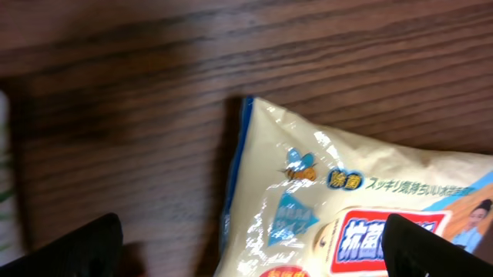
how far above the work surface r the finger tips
5.1 centimeters.
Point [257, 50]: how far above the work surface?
0.0 centimeters.
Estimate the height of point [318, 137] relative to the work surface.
2.5 centimeters.
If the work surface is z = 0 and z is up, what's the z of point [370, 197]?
3.1 centimeters.
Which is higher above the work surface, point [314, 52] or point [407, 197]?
Point [407, 197].
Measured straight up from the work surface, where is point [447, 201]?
3.2 centimeters.
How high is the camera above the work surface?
12.7 centimeters.
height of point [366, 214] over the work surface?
3.0 centimeters.
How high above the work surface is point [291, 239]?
2.9 centimeters.
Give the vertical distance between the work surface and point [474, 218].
2.9 centimeters.
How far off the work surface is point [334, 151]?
2.7 centimeters.
